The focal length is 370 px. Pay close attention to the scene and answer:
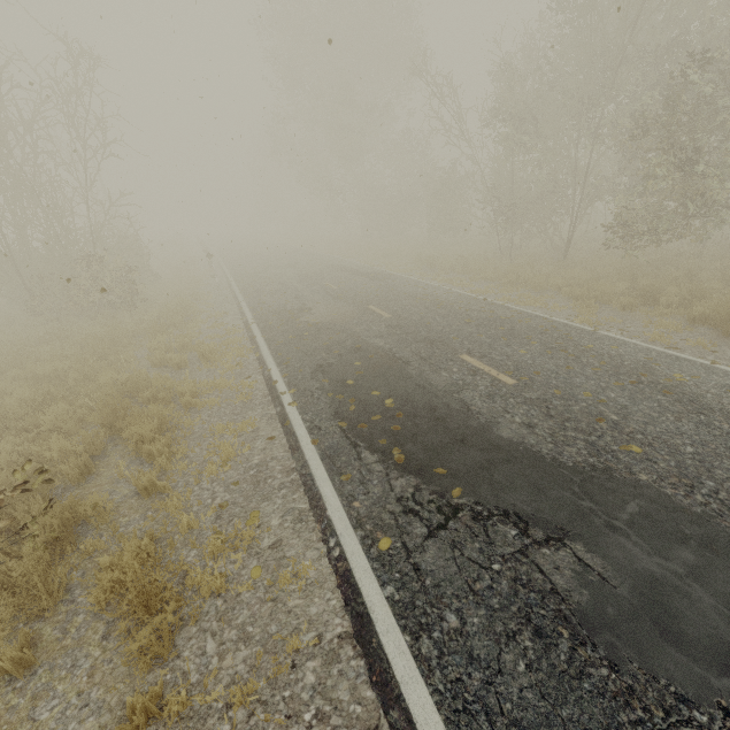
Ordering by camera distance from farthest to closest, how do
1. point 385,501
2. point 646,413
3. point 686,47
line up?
point 686,47 → point 646,413 → point 385,501

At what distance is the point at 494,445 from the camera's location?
487 cm

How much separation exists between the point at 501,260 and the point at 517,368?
1285cm

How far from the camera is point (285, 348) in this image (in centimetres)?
917

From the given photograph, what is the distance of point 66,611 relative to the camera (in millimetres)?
3536

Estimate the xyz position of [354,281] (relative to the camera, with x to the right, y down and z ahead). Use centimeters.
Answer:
(-46, -368, 1608)

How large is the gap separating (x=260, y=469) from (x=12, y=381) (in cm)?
815

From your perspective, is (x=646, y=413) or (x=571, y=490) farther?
(x=646, y=413)

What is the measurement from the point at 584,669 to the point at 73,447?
21.7 feet

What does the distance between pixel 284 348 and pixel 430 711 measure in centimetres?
763

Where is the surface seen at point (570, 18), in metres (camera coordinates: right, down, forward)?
(7.98, -13.44, 14.27)

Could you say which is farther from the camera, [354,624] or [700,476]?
[700,476]

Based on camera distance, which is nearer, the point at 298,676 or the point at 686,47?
the point at 298,676

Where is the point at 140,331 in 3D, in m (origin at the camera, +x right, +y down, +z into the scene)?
(-7.56, -1.13, 12.38)

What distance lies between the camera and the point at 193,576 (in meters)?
3.61

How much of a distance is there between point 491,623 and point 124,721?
2838mm

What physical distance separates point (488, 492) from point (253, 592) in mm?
2642

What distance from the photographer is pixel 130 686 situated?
2.91 metres

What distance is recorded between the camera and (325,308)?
12134 mm

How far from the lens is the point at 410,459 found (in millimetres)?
4821

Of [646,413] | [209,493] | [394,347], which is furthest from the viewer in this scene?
[394,347]

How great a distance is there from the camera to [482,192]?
17.9 meters
